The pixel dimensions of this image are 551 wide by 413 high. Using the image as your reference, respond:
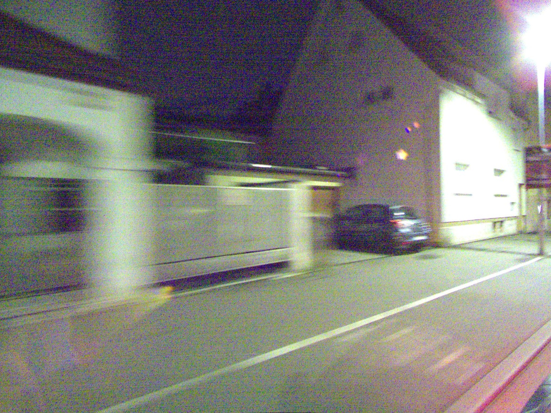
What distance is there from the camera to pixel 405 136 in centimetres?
1251

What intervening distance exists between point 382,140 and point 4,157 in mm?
11630

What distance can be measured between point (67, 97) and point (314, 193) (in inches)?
402

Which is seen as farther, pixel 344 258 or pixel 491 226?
pixel 491 226

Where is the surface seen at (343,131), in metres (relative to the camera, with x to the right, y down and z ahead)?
(3.00, -3.16, 14.84)

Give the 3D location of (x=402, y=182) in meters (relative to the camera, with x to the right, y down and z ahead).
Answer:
(4.77, -0.87, 12.67)

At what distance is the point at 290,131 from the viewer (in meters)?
17.7

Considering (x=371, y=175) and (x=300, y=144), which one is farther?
(x=300, y=144)

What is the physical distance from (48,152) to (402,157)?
35.9 feet

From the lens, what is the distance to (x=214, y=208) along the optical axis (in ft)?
19.7

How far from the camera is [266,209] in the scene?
6.83 metres

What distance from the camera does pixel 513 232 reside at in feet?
50.4

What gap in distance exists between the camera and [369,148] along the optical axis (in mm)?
13784

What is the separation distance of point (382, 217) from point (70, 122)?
8.48 m

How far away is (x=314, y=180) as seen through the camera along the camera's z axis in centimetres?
1345

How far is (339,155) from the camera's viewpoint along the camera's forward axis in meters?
15.1

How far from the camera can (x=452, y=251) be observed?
1021cm

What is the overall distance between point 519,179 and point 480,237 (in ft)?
16.5

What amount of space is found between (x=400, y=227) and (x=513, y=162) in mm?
9796

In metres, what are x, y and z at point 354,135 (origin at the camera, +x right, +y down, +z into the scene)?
(3.36, -2.91, 14.39)

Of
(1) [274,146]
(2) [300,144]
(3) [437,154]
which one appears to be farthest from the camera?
(1) [274,146]

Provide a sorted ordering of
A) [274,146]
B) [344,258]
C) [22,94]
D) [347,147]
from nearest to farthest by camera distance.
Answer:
[22,94] → [344,258] → [347,147] → [274,146]

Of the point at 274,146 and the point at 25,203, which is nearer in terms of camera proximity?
the point at 25,203
